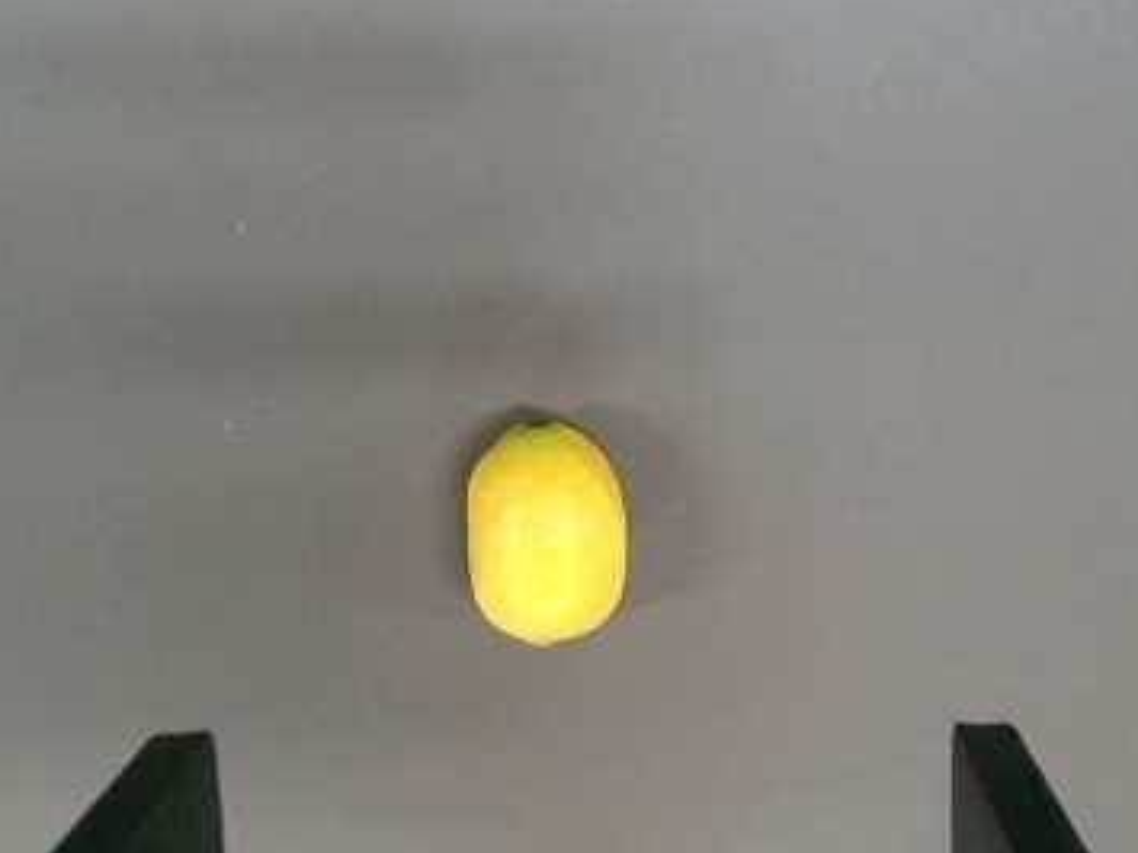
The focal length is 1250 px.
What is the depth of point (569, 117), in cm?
47.1
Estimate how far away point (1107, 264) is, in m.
0.490
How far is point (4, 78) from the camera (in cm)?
46.3
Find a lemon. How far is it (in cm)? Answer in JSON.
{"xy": [549, 533], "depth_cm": 45.3}
